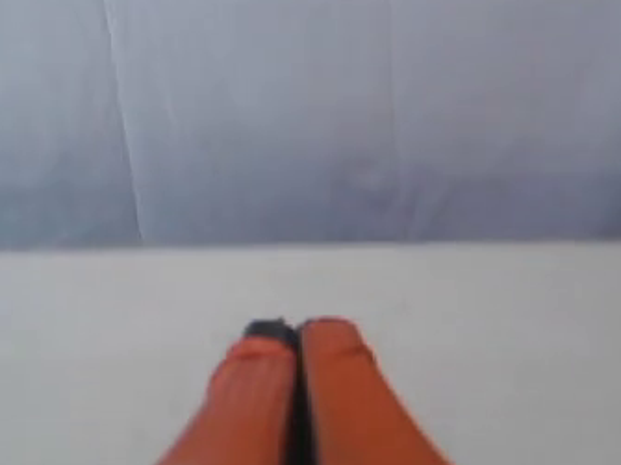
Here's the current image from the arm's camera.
**Question:** What's the range from the camera to the point at (369, 115), in mm? Roughly is fine.
**Answer:** The picture puts the point at (369, 115) at a depth of 801 millimeters.

**Question:** How far is the point at (82, 132) from the point at (423, 251), in mm? Roughly is fine.
**Answer:** Measured in 3D, the distance from the point at (82, 132) to the point at (423, 251) is 347 millimeters.

**Question:** How far does the camera sit from the point at (82, 132), in mm? Roughly is fine.
**Answer:** The point at (82, 132) is at a depth of 848 millimeters.

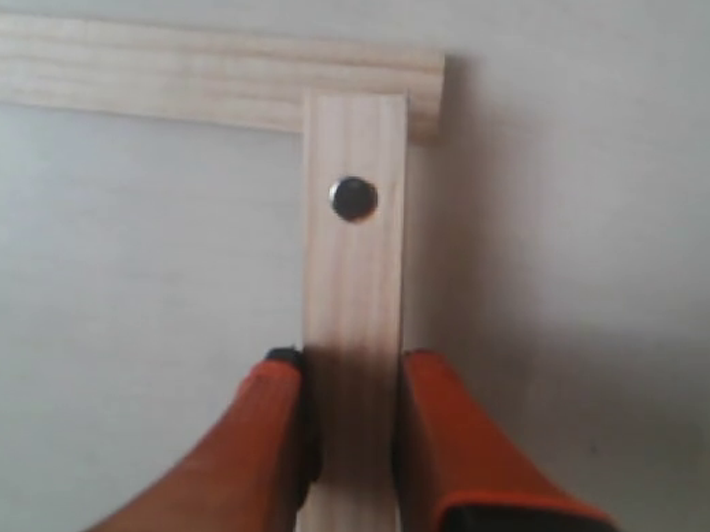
**Question:** What's the range from the camera to the point at (346, 419), in mm? Roughly is fine.
**Answer:** The picture puts the point at (346, 419) at a depth of 92 millimeters.

**Question:** How far is the point at (614, 313) from the point at (401, 123), in mm? Roughly is fine.
**Answer:** Measured in 3D, the distance from the point at (614, 313) to the point at (401, 123) is 65 millimeters.

**Question:** How far does the camera sit from the point at (401, 123), in mm? Roughly is fine.
**Answer:** The point at (401, 123) is at a depth of 100 millimeters.

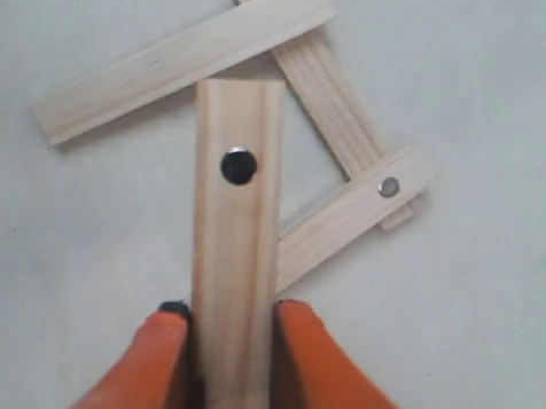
**Question:** What's the range from the camera to the point at (441, 203), in mm? Roughly is fine.
**Answer:** The picture puts the point at (441, 203) at a depth of 233 millimeters.

**Question:** How far is the point at (270, 284) from the point at (297, 314), in mm? Roughly is fine.
**Answer:** Measured in 3D, the distance from the point at (270, 284) to the point at (297, 314) is 8 millimeters.

**Question:** How far does the camera sit from the point at (270, 284), in mm? Roughly is fine.
**Answer:** The point at (270, 284) is at a depth of 106 millimeters.

